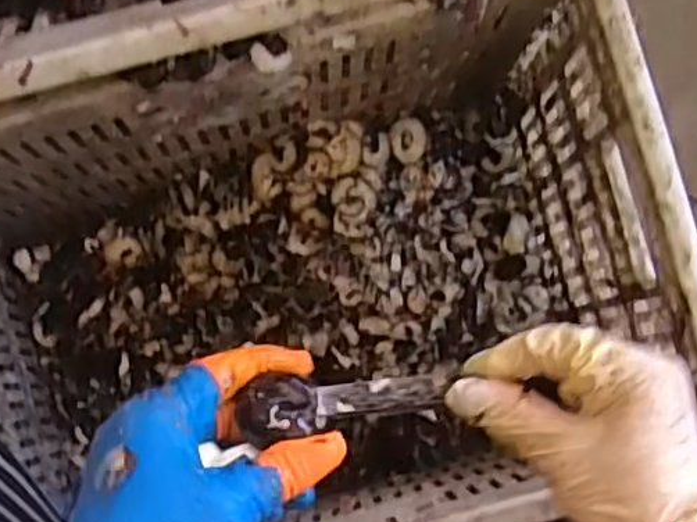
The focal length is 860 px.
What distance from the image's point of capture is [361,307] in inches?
26.20

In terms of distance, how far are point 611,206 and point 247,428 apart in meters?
0.321

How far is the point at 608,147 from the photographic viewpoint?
0.548 m

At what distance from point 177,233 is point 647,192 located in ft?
1.226

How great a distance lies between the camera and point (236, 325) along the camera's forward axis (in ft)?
2.235

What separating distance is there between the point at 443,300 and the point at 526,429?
1.148 ft

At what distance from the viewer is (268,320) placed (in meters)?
0.670

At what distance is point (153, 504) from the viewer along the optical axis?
0.969 ft

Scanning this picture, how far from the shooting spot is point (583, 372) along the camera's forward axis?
33.4 cm

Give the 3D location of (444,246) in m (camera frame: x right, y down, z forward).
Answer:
(0.078, -0.011, 0.698)

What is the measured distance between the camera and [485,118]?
29.13 inches

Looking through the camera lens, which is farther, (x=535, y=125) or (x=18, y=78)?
(x=535, y=125)

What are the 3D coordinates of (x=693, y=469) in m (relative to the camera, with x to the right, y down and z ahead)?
(0.133, 0.080, 0.324)

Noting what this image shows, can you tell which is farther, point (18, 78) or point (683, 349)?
point (683, 349)

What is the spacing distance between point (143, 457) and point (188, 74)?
0.845 ft

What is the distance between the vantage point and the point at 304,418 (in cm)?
34.3

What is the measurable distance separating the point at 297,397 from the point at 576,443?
112mm

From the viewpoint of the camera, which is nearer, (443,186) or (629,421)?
(629,421)

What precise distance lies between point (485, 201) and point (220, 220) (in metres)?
0.217

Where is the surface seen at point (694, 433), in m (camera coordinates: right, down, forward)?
(0.139, 0.069, 0.339)

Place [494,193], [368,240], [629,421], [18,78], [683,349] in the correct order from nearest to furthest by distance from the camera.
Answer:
[629,421]
[18,78]
[683,349]
[368,240]
[494,193]

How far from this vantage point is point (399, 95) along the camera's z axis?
0.649 meters

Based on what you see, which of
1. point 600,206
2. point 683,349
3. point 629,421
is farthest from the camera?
point 600,206
